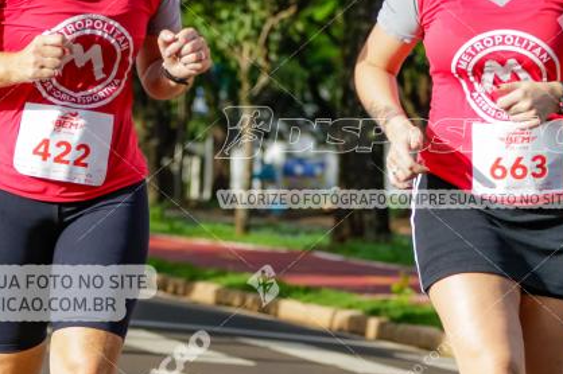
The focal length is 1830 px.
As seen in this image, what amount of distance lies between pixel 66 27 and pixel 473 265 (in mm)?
1277

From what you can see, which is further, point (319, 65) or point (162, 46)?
point (319, 65)

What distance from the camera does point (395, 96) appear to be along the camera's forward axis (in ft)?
17.2

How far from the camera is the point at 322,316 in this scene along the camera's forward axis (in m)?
16.5

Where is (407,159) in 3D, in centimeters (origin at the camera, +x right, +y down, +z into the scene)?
(34, -7, 488)

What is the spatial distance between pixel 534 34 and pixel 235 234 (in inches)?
956

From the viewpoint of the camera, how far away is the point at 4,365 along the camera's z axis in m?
5.00

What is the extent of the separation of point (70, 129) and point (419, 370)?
788 cm

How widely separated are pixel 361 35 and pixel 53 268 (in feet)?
63.8

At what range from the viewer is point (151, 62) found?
5.26 metres

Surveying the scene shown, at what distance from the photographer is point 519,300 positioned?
5.11 metres

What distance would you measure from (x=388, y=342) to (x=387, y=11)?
10.1 metres

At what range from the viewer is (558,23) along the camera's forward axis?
16.6ft

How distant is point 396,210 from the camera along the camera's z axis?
46.0 meters

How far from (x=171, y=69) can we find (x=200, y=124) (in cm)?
5070

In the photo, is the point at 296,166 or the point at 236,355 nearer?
the point at 236,355

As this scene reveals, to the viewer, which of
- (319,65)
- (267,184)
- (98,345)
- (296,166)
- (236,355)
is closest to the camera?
(98,345)

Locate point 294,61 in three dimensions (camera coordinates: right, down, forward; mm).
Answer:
(297, -2910, 42357)

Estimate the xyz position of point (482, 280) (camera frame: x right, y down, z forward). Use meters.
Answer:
(0.55, 0.26, 5.01)

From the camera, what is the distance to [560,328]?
5.18 metres

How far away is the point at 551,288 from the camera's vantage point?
5.11 m

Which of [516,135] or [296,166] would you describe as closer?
[516,135]

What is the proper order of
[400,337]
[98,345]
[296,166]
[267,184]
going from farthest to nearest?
1. [296,166]
2. [267,184]
3. [400,337]
4. [98,345]
